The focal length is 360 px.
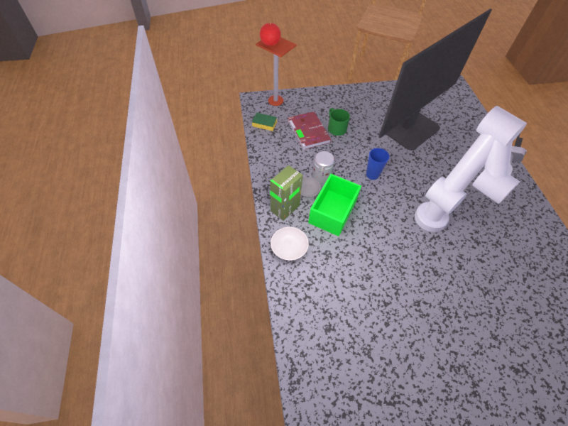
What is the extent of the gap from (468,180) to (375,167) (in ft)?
1.077

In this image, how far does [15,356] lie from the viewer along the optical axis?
1446 millimetres

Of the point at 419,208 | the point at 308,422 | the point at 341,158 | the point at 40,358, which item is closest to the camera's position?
the point at 308,422

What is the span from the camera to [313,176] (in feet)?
4.607

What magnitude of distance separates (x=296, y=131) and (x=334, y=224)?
0.502m

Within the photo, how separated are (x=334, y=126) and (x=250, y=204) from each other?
1011 mm

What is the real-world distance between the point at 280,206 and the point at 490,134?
670 mm

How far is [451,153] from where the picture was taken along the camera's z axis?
4.975 feet

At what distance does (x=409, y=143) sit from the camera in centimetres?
152.8

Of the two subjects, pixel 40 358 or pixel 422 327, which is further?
pixel 40 358

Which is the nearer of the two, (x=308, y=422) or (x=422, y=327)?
(x=308, y=422)

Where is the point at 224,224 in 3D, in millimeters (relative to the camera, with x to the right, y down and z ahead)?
(-375, 70, 2302)

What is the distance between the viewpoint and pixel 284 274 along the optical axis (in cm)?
119.5

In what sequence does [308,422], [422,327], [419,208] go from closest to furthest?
[308,422], [422,327], [419,208]

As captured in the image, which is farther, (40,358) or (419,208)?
(40,358)

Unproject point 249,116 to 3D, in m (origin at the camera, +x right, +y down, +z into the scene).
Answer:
(-0.152, -0.426, 1.611)

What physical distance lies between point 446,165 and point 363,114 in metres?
0.424

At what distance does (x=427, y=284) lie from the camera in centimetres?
118.8

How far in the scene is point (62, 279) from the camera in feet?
6.789

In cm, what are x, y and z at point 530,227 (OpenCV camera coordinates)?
(89.6, 5.3, 132.1)

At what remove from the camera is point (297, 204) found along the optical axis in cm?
132.2

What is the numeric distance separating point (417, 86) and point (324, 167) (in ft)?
1.444

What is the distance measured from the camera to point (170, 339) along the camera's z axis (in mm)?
1245
